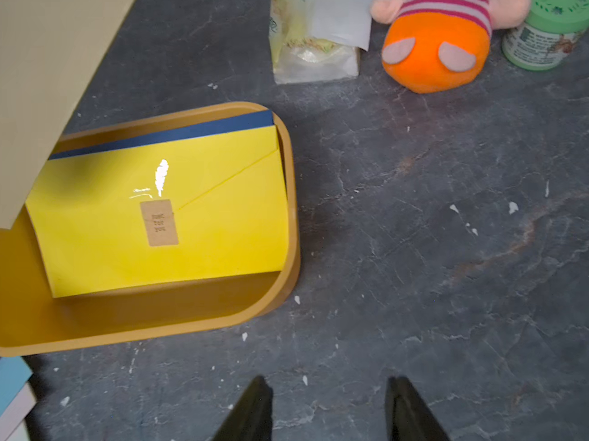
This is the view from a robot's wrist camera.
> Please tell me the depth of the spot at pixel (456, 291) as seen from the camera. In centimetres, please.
22.6
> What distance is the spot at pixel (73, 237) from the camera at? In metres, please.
0.276
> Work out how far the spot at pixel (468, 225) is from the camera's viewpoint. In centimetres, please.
23.9
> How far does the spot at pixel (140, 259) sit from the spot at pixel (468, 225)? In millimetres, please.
274
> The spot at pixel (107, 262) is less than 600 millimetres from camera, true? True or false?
True.
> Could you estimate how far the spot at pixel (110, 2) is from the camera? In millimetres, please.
147
